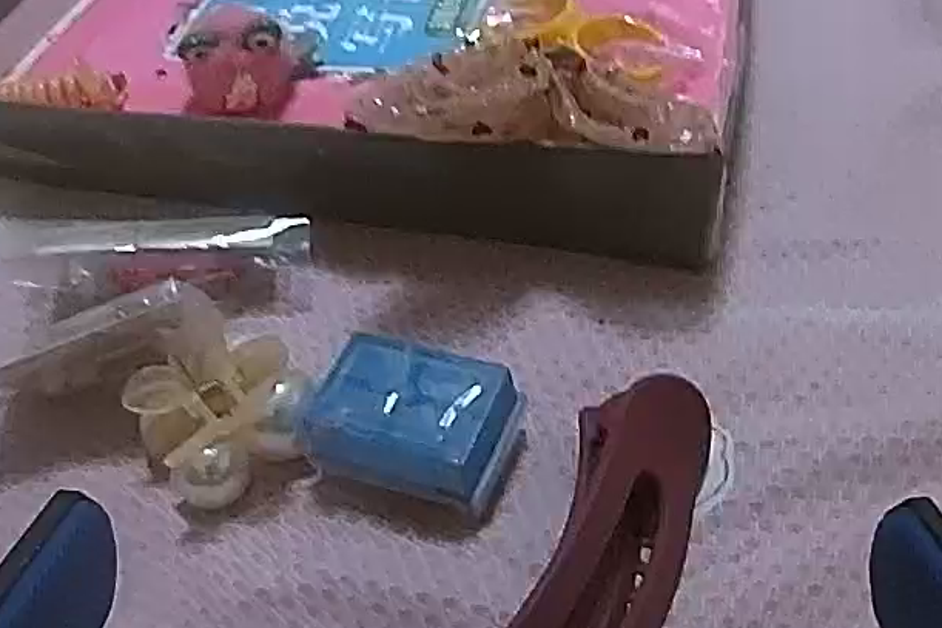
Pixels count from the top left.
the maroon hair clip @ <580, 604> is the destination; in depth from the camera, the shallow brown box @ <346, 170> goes closer
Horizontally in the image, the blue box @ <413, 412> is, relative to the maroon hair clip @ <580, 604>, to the left.
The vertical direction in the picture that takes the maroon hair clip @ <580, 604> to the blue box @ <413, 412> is up.
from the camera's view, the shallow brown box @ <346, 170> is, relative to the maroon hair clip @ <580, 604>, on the left.
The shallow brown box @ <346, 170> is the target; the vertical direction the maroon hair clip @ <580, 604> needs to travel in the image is up.
